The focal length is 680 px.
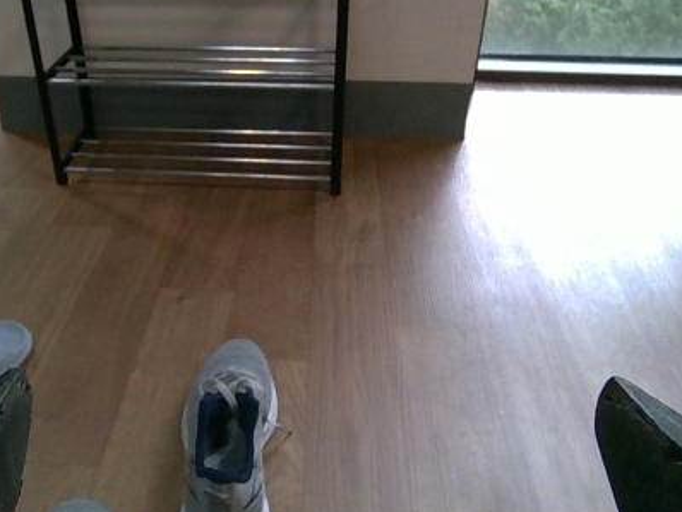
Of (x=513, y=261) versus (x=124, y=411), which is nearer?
(x=124, y=411)

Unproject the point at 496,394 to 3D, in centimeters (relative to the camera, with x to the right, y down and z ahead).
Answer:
(17.7, 16.1, 82.1)

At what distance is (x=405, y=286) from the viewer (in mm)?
980

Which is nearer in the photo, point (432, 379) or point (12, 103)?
point (432, 379)

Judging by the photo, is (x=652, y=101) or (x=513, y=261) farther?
(x=652, y=101)

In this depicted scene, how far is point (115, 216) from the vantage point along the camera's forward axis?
109.5 cm

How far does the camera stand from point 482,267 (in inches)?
40.70

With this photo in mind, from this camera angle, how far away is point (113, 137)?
1333 millimetres

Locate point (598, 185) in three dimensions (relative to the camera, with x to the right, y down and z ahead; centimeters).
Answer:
(45.7, -12.7, 127.8)

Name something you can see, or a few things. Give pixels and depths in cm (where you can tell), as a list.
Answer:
- rack (199, 60)
- sneakers (225, 458): 59.5 cm

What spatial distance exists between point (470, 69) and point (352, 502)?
0.850 m

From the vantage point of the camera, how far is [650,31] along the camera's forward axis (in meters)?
1.669

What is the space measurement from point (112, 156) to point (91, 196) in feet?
0.435

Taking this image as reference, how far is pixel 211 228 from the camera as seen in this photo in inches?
42.62

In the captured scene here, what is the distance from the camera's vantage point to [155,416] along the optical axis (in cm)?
75.6

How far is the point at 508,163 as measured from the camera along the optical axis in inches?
52.62

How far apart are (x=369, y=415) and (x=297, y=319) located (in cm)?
18.2

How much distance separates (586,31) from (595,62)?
79 mm
